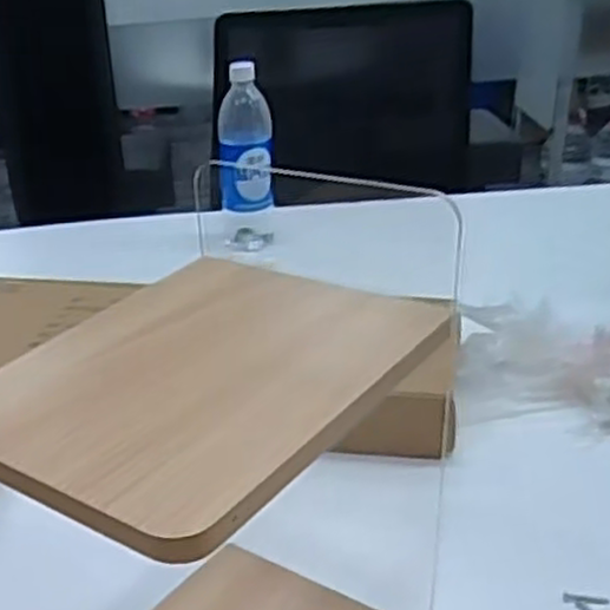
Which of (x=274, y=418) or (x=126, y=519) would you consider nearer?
(x=126, y=519)

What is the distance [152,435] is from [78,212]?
2587mm

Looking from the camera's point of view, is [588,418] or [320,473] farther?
[588,418]

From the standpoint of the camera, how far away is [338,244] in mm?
1230

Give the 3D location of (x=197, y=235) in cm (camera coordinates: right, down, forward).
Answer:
(-15.3, -9.6, 121.8)

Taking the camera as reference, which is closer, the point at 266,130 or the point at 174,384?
the point at 174,384

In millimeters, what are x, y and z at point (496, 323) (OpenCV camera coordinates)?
(182, 22, 867)

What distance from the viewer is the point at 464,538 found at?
26.03 inches

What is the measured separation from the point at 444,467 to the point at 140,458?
455mm

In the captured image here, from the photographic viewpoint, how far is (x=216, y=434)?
1.107 ft

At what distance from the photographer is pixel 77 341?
41.1 centimetres

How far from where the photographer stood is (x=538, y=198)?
1.314 meters

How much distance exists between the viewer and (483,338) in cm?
85.7

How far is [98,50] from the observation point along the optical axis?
2.705 metres

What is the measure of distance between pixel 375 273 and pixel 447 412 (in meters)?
0.511

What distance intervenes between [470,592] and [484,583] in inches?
0.61

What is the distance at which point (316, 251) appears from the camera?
1.233m

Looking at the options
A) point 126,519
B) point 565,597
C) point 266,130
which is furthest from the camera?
point 266,130

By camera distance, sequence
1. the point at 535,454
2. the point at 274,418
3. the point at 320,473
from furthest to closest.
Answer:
the point at 535,454
the point at 320,473
the point at 274,418

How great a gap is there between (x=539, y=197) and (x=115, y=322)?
99.3cm

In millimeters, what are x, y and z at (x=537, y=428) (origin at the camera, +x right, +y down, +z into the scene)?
(203, 112, 783)

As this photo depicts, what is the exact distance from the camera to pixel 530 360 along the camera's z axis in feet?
2.788

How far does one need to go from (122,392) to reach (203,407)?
41 millimetres
